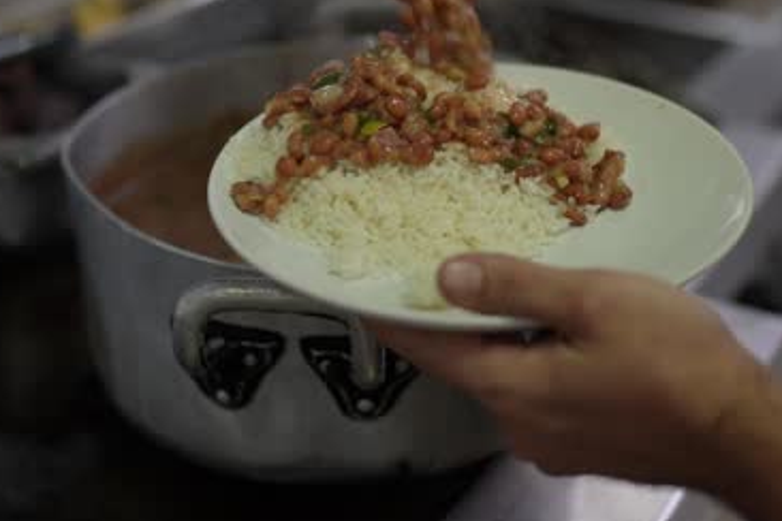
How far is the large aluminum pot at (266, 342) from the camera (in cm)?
91.9
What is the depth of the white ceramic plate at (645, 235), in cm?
81.2
